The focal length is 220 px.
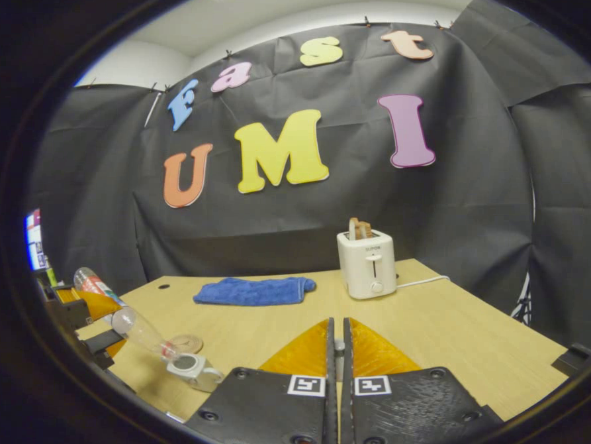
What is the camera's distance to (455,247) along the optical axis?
588 mm

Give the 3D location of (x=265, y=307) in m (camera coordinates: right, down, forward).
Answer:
(-0.090, 0.256, 0.547)

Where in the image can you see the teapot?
(194,369)

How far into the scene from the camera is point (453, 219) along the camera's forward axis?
0.584 metres

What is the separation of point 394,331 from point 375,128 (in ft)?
2.226

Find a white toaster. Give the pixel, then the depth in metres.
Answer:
(366, 264), 0.475 metres

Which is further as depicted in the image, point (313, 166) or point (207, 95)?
point (207, 95)

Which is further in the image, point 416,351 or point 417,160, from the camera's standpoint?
point 417,160

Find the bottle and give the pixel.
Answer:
(140,333)

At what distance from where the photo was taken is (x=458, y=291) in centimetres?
39.2

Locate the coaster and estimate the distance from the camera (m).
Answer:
[187,343], 0.359 m

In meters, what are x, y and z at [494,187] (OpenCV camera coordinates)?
(0.634, -0.153, 0.485)

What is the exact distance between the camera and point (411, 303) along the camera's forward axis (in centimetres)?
41.3

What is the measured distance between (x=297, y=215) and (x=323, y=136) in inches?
13.09

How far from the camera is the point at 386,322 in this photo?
1.186 ft

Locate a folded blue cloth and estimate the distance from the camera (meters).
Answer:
(255, 291), 0.631 meters

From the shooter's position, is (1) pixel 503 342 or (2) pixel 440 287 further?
(2) pixel 440 287

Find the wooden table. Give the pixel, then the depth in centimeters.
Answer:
[458, 339], 22.7 centimeters

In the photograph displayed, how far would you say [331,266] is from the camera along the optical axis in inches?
31.11

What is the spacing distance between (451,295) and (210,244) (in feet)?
2.946

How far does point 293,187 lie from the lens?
777 mm

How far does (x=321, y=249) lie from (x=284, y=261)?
159 millimetres

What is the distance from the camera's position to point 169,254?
0.990 m
